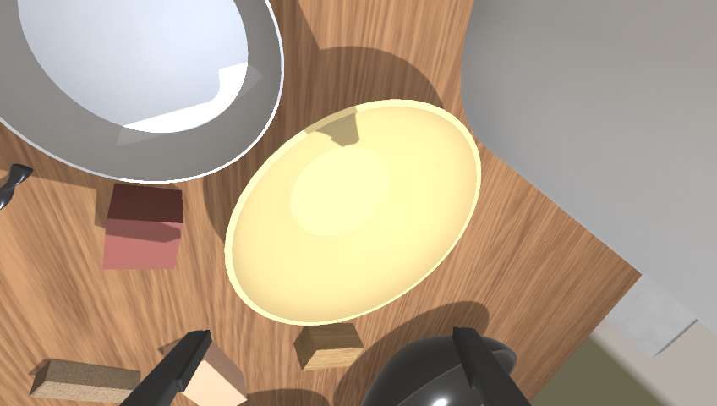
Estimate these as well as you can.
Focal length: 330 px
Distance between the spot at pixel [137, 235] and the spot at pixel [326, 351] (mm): 171mm
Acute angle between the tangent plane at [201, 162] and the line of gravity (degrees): 7°
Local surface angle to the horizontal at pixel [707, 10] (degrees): 85°
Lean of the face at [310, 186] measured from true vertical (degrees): 90°
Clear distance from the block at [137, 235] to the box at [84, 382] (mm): 94mm
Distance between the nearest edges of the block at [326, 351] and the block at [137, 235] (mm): 136mm
